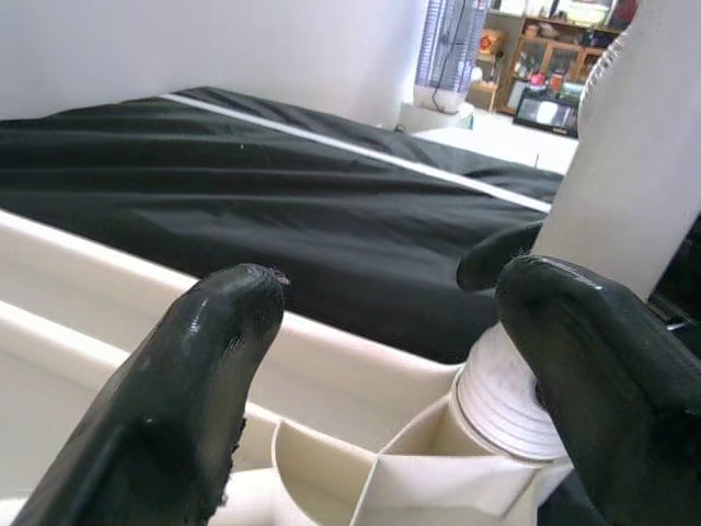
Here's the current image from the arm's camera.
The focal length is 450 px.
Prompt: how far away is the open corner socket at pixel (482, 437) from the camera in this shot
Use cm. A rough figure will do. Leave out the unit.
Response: 18

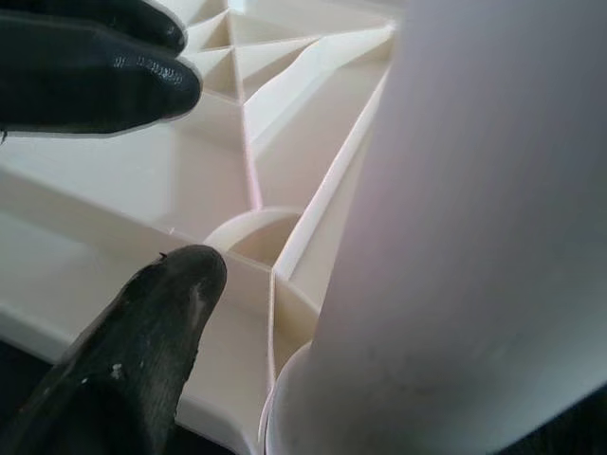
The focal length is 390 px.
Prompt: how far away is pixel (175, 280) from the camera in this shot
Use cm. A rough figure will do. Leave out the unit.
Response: 8

